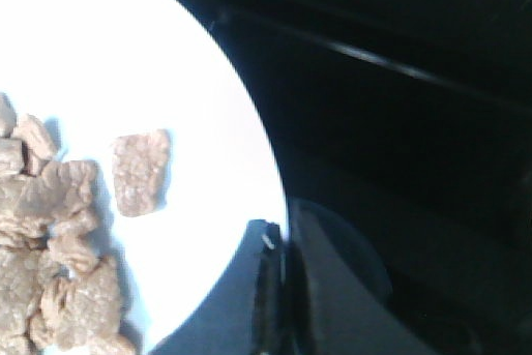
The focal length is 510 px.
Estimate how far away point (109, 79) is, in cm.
14.4
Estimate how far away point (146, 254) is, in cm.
14.2
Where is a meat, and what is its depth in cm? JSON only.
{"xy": [140, 156], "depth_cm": 14.0}
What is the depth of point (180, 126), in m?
0.137
